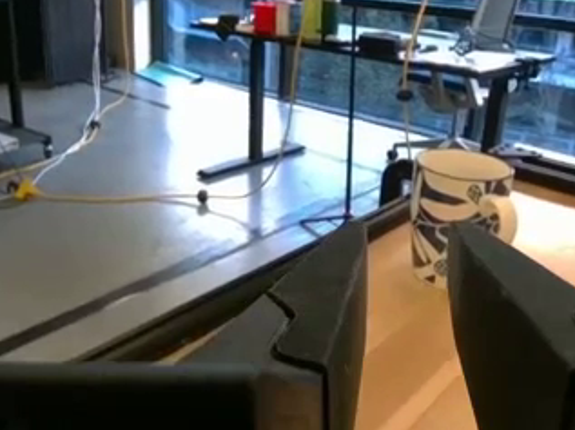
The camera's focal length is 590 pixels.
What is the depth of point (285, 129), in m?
3.544
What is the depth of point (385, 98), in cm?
363.7
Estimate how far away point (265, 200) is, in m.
2.788
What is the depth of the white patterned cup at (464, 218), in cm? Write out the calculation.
True span: about 8.7 cm
Edges: (412, 218), (516, 218)
Span in pixels = 516 - 412 = 104 px
Distance from the camera = focal length * true span / span in pixels = 590 * 8.7 / 104 = 49.4 cm
